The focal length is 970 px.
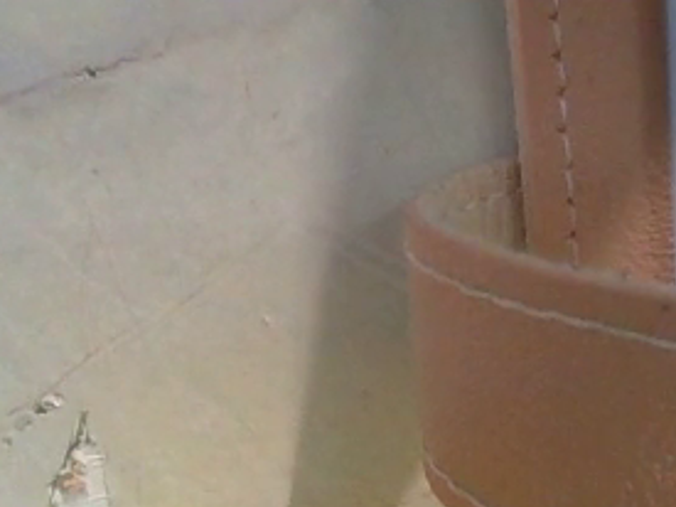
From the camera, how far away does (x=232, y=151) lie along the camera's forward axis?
0.266 ft

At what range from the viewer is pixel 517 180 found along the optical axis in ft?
0.262

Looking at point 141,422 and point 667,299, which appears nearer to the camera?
point 667,299

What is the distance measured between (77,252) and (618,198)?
4.5cm

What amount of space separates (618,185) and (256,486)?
0.043 metres

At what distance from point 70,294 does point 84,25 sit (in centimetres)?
2.3

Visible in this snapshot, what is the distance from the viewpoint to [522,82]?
0.075 metres

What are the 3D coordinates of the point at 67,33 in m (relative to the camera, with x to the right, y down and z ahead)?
(-0.021, -0.018, 0.078)

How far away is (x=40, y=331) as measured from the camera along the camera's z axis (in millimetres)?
87

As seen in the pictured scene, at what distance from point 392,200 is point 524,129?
13mm

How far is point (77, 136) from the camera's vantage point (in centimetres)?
8.1

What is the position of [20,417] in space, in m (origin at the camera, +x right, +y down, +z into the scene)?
(-0.028, 0.014, 0.090)

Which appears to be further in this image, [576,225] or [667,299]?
[576,225]

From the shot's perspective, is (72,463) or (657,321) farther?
(72,463)

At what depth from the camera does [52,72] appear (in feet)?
0.261

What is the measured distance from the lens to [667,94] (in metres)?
0.070

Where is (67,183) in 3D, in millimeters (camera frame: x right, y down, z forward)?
(-22, -6, 83)

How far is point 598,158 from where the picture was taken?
7.3cm

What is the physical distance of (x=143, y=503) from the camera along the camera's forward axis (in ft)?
0.304
